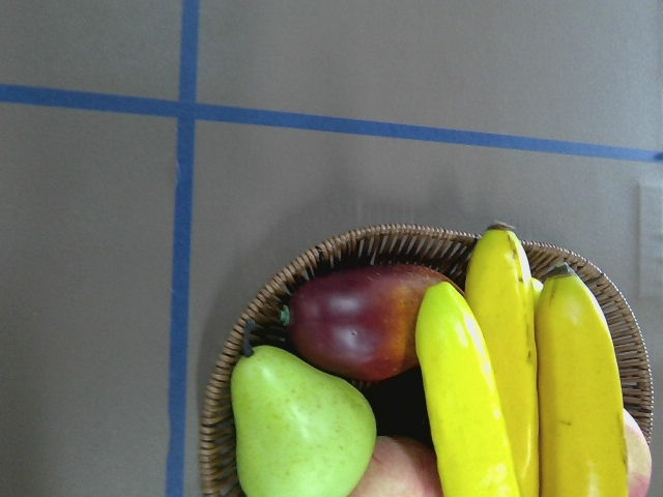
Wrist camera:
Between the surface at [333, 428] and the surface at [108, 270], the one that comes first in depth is the surface at [333, 428].
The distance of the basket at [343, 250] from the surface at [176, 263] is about 0.105 m.
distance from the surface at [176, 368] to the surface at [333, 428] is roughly 0.112 m
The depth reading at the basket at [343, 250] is 0.276 m.
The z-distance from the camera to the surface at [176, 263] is 0.295 m.
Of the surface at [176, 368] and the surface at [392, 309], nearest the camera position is the surface at [392, 309].
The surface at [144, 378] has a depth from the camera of 0.286 m.
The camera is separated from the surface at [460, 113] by 0.362 m.
